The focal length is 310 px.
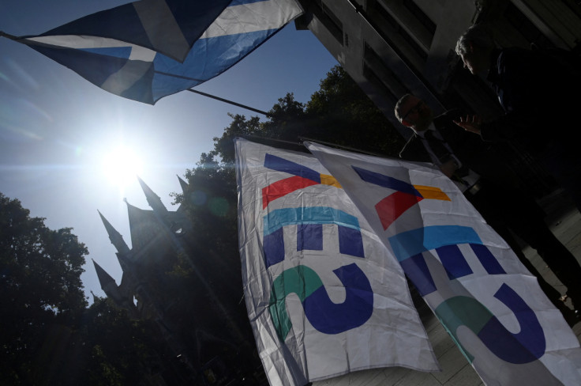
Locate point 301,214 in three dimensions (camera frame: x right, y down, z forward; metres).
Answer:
(0.11, 0.22, 3.13)

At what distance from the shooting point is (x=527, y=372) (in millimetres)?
1470

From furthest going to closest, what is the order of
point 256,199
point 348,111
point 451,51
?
1. point 348,111
2. point 451,51
3. point 256,199

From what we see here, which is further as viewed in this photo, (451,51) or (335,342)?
(451,51)

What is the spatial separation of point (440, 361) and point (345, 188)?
2380 mm

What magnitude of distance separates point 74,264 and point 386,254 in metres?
30.4

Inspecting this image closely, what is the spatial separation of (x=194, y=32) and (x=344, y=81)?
19.4 m

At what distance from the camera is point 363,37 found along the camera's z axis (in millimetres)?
10266

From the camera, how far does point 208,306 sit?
30156mm

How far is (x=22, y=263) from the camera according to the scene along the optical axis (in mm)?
22656

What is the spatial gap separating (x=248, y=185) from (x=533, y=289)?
8.90ft

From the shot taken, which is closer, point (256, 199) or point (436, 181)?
point (436, 181)

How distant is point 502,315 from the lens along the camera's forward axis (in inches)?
64.8

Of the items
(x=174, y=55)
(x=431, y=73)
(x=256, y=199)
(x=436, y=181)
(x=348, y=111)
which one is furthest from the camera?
(x=348, y=111)

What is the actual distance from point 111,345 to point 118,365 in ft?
5.19

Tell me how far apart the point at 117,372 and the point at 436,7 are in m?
26.5

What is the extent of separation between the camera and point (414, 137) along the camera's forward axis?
10.2 ft

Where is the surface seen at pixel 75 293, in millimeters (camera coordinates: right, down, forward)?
(-16726, 7826, 24453)

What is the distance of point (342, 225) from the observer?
114 inches

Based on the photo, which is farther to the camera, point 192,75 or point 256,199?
point 192,75

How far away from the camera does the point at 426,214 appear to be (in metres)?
2.22

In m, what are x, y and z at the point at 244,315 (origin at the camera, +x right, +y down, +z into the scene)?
(-4.34, 11.46, 29.56)

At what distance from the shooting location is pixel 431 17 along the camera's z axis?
23.3 ft
